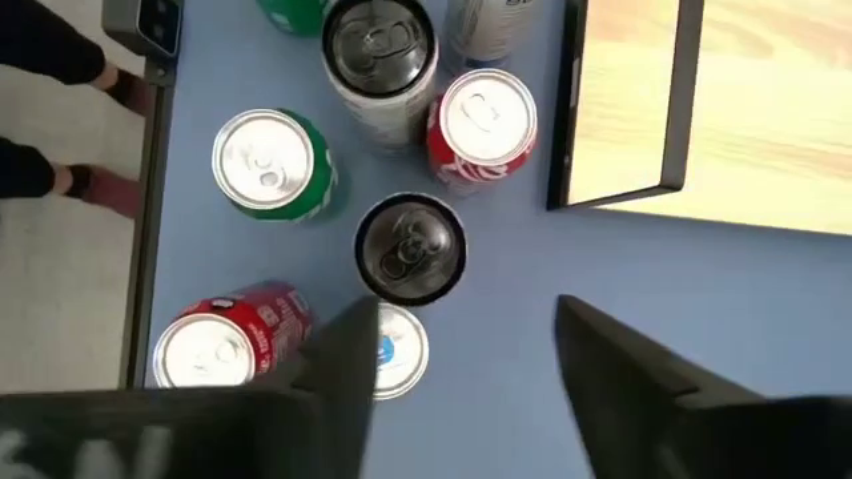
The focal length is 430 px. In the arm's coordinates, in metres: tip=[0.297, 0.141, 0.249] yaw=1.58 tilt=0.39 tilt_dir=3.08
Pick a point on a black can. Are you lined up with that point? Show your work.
Black can: at (409, 249)
Where the gripper would land: (448, 287)
Offset right in the picture ≈ -0.018 m
Offset up in the picture ≈ 0.017 m
Picture right, in the arm's axes = (cos(yaw), sin(yaw)) = (cos(1.58), sin(1.58)) = (-0.009, 1.000)
Picture up, in the arm's axes = (-sin(yaw), cos(yaw)) = (-1.000, -0.009)
Move = offset right × picture right + offset up × picture up = -0.018 × (-0.009, 1.000) + 0.017 × (-1.000, -0.009) = (-0.017, -0.018) m
New position = tip + move = (0.297, 0.141) + (-0.017, -0.018) = (0.280, 0.123) m
Length of the move = √((-0.017)² + (-0.018)²) = 0.025 m
Lined up (within 0.02 m)? 0.025 ≥ 0.02, so no
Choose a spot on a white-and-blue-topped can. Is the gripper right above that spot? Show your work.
White-and-blue-topped can: at (397, 349)
Where the gripper would land: (448, 287)
Offset right in the picture ≈ -0.024 m
Offset up in the picture ≈ -0.032 m
Picture right, in the arm's axes = (cos(yaw), sin(yaw)) = (cos(1.58), sin(1.58)) = (-0.009, 1.000)
Picture up, in the arm's axes = (-sin(yaw), cos(yaw)) = (-1.000, -0.009)
Move = offset right × picture right + offset up × picture up = -0.024 × (-0.009, 1.000) + (-0.032) × (-1.000, -0.009) = (0.032, -0.024) m
New position = tip + move = (0.297, 0.141) + (0.032, -0.024) = (0.329, 0.117) m
Length of the move = √(0.032² + (-0.024)²) = 0.040 m
Lined up (within 0.02 m)? 0.040 ≥ 0.02, so no
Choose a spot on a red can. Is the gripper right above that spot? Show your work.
Red can: at (482, 123)
Where the gripper would land: (448, 287)
Offset right in the picture ≈ 0.022 m
Offset up in the picture ≈ 0.088 m
Picture right, in the arm's axes = (cos(yaw), sin(yaw)) = (cos(1.58), sin(1.58)) = (-0.009, 1.000)
Picture up, in the arm's axes = (-sin(yaw), cos(yaw)) = (-1.000, -0.009)
Move = offset right × picture right + offset up × picture up = 0.022 × (-0.009, 1.000) + 0.088 × (-1.000, -0.009) = (-0.088, 0.021) m
New position = tip + move = (0.297, 0.141) + (-0.088, 0.021) = (0.209, 0.162) m
Length of the move = √((-0.088)² + 0.021²) = 0.090 m
Lined up (within 0.02 m)? 0.090 ≥ 0.02, so no
